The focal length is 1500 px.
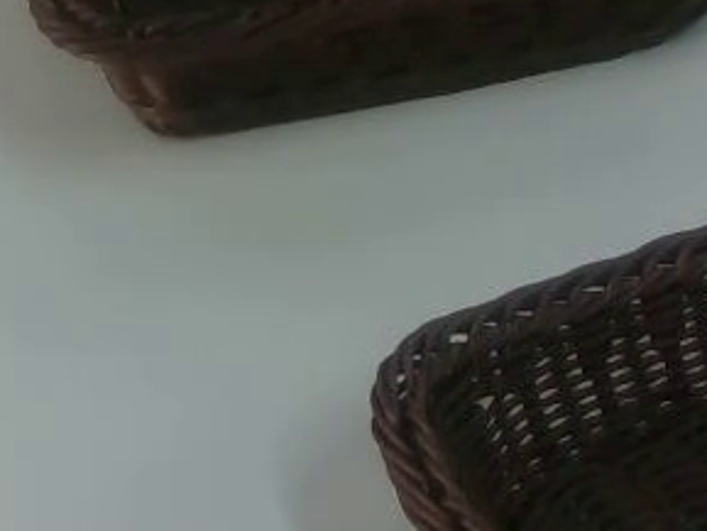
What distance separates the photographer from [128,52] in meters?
0.494

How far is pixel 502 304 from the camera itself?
43.1 centimetres

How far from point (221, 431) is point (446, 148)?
15.2cm

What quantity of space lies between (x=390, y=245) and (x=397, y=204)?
0.068ft

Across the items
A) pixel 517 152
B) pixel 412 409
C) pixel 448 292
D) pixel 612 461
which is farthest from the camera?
pixel 517 152

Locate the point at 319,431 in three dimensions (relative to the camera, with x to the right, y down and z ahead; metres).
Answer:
(-0.011, 0.053, 0.478)

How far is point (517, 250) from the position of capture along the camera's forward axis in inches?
20.90

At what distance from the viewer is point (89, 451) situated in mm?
470

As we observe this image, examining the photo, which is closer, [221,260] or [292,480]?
[292,480]

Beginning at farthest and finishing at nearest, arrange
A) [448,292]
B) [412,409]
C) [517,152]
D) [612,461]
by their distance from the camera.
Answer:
[517,152] > [448,292] > [612,461] > [412,409]

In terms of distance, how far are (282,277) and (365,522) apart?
0.102 meters

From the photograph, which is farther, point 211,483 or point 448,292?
point 448,292

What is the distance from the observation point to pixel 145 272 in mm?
521

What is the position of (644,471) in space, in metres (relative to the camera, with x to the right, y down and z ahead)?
(0.086, 0.062, 0.457)

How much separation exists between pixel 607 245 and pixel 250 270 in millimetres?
125

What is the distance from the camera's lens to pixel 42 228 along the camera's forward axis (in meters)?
0.533

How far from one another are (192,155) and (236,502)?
6.10 inches

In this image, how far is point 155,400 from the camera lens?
19.04 inches

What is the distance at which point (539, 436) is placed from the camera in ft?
1.467

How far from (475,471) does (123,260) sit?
0.160 meters

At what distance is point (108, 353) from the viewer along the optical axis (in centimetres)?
49.6

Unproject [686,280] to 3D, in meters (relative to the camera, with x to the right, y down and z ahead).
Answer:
(0.095, 0.004, 0.442)
